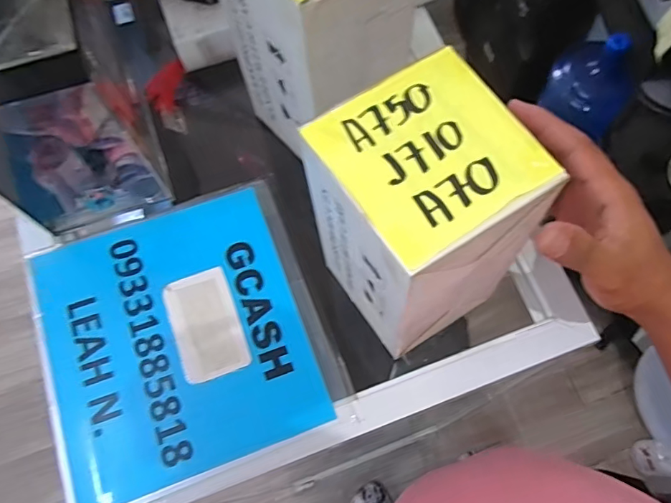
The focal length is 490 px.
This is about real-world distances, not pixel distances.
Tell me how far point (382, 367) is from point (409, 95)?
0.660 feet

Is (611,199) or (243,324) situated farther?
(243,324)

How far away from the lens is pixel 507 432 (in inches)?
50.60

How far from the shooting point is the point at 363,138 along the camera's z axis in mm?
243

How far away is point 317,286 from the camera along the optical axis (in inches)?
15.55

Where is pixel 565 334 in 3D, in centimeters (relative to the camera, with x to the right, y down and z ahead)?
(18.3, 6.7, 36.4)

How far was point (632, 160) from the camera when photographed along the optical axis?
3.294ft

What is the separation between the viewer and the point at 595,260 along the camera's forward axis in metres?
0.276

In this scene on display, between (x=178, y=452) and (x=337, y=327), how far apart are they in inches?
5.74

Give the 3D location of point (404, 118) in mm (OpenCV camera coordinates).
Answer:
(35, -63, 247)

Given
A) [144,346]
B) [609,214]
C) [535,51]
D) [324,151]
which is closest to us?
[324,151]

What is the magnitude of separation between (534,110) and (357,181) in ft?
0.487

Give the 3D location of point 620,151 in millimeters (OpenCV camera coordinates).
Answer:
(619, -211, 1031)

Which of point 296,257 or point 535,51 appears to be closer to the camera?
point 296,257

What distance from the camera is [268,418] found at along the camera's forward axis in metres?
0.353

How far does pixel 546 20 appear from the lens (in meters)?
1.333

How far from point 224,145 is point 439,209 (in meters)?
0.516

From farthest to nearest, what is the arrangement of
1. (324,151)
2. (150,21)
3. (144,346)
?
(150,21) → (144,346) → (324,151)

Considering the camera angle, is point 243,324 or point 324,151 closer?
point 324,151

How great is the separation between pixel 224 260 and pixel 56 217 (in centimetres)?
13.2

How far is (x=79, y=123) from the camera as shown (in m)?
0.350

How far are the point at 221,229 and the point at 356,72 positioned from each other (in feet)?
0.559

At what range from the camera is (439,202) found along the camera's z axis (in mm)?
225
